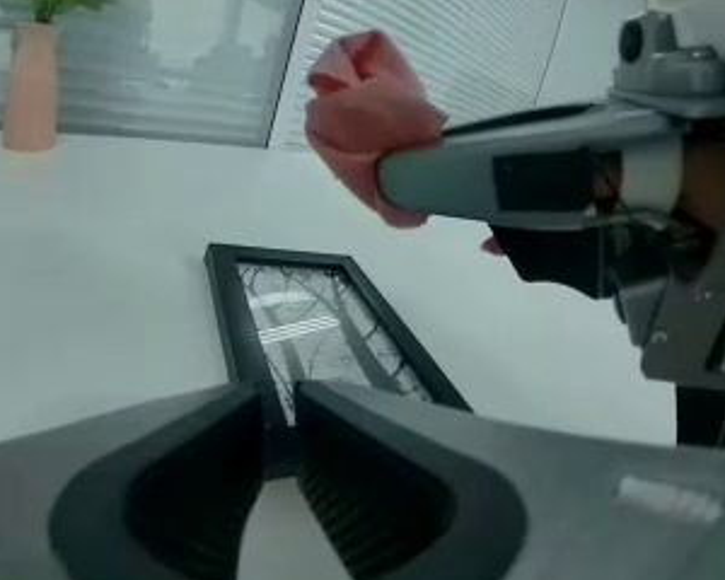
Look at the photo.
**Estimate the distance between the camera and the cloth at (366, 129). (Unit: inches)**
approximately 5.3 in

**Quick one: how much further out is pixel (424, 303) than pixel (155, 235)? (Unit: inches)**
approximately 2.9 in

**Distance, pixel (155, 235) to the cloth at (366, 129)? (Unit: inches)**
approximately 6.9 in

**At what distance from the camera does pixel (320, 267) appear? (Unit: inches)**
approximately 10.4 in

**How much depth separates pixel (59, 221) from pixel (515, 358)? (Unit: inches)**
approximately 3.7 in

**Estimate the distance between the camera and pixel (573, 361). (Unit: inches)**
approximately 12.4 in

